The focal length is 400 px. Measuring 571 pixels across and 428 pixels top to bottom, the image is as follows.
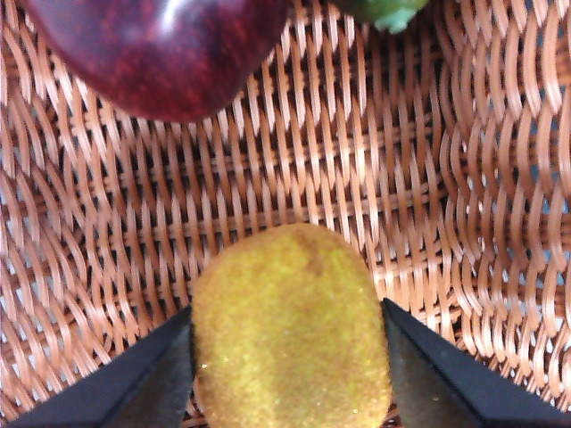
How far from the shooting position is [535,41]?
9.8cm

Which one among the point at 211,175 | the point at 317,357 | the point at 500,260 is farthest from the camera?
the point at 211,175

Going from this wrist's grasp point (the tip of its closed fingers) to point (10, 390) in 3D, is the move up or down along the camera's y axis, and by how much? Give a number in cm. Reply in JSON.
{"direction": "down", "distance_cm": 2.4}

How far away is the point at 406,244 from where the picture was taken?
0.147m

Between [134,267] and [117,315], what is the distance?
0.78 inches

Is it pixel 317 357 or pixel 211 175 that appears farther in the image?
pixel 211 175

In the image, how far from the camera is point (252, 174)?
0.464 feet

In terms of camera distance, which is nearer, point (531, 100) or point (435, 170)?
point (531, 100)

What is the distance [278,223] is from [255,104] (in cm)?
4.2

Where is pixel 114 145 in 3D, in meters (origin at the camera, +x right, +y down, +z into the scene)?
(-0.061, -0.024, 0.140)

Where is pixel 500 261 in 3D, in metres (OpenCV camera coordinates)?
(0.062, 0.014, 0.122)

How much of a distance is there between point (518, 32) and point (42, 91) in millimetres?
143

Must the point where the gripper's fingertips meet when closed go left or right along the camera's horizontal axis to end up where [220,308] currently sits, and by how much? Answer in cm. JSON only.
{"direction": "left", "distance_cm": 1.9}

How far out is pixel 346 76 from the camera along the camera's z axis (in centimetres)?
13.5

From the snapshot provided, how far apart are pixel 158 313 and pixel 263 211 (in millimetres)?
55

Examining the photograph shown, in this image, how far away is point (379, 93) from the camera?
136 mm

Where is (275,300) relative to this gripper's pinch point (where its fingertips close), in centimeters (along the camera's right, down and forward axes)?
(-0.5, -0.8, -2.1)

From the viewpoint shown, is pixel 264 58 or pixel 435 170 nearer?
pixel 264 58

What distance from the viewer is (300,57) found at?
0.135 metres

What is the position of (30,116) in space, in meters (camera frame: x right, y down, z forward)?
(-0.085, -0.032, 0.132)

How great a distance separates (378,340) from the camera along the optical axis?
104 mm

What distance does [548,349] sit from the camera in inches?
4.47

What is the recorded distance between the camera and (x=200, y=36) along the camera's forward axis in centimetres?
8.8

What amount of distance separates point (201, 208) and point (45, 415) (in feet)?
0.280

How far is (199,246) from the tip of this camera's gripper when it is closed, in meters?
0.045

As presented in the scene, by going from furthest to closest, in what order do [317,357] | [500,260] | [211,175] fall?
[211,175] > [500,260] > [317,357]

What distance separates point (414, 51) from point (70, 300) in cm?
14.5
